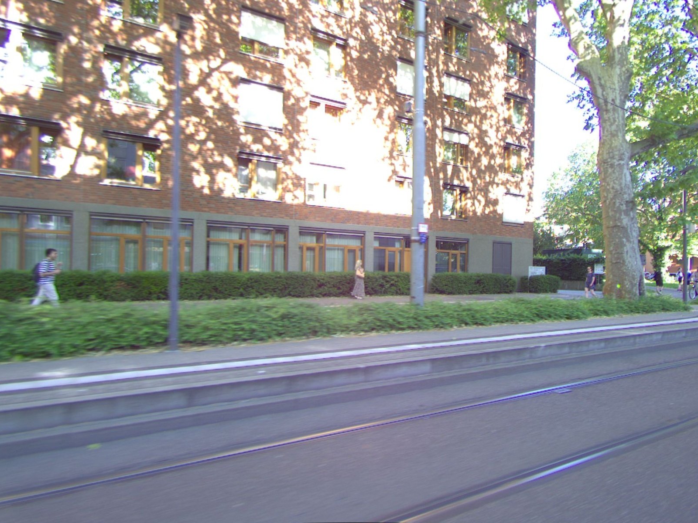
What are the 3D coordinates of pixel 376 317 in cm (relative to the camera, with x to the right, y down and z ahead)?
(54, 105, 830)

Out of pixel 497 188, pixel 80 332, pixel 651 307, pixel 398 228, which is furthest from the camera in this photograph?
pixel 497 188

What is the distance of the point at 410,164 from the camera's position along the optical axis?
9109 millimetres

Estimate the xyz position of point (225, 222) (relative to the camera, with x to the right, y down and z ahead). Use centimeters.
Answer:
(-525, -160, 1844)

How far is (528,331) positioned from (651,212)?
200ft

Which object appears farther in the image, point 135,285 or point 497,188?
point 497,188

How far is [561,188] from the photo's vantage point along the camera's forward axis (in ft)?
211

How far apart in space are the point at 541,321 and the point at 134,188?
587 inches

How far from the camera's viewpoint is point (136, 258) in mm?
16777

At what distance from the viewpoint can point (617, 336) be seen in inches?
309

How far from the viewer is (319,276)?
60.2 ft

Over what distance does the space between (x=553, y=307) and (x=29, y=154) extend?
1737cm

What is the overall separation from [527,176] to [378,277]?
14.2 metres

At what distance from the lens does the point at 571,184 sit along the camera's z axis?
192 feet

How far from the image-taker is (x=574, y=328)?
8047 millimetres

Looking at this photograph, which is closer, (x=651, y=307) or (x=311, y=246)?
(x=651, y=307)

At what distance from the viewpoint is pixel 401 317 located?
27.8 feet

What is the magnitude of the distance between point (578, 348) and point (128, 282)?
48.4 ft

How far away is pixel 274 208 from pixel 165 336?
13.7 metres

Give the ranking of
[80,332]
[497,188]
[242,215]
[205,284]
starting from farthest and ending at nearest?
[497,188], [242,215], [205,284], [80,332]

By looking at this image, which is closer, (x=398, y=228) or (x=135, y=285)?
(x=135, y=285)

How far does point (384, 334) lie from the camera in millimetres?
7661

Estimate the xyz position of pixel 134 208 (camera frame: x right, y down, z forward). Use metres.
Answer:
(-8.20, -1.95, 16.61)
